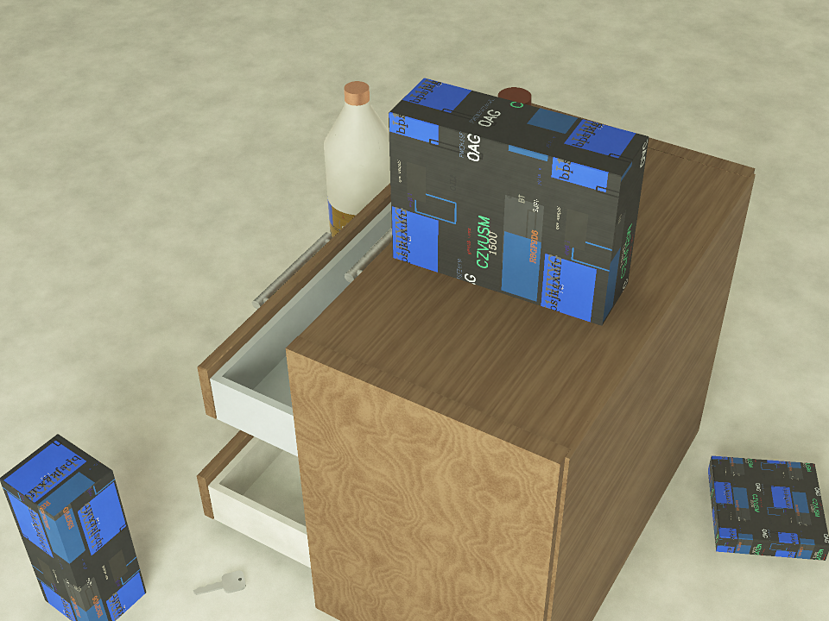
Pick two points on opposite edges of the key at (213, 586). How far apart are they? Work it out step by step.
True span ≈ 5.3 cm
Edges: (193, 591), (243, 579)
Span in pixels = √((243 − 193)² + (591 − 579)²) = 51 px
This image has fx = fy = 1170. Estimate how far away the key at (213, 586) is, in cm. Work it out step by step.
Distance from the camera = focal length × true span ÷ span in pixels = 1170 × 5.3 ÷ 51 = 121.6 cm
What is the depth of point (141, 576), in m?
1.20
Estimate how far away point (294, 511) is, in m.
1.28
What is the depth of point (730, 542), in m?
1.24
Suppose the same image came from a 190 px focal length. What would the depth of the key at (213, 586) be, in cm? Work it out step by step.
Distance from the camera = focal length × true span ÷ span in pixels = 190 × 5.3 ÷ 51 = 19.7 cm
